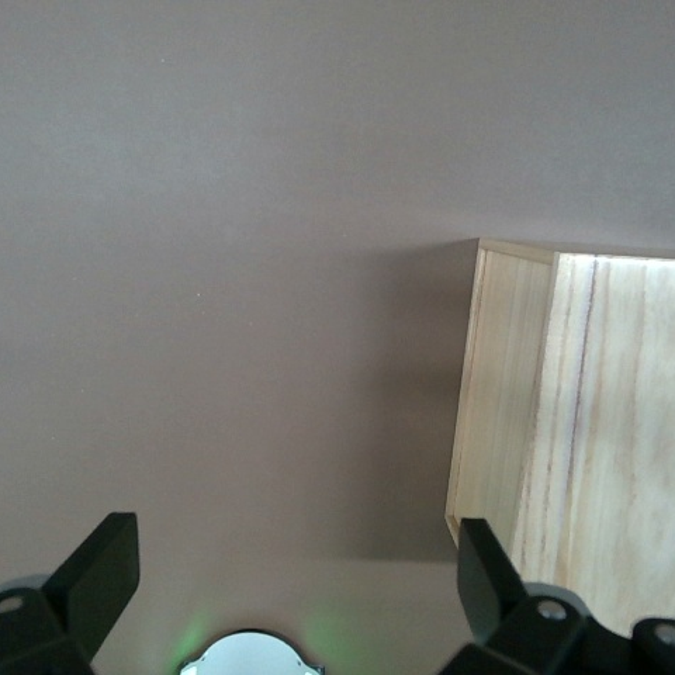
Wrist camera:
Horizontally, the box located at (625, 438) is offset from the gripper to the right.
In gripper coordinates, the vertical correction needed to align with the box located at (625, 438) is 3.7 cm down.
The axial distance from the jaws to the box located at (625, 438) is 26.6 cm.
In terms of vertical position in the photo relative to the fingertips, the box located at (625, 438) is further up.
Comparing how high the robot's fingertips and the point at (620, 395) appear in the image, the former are lower.
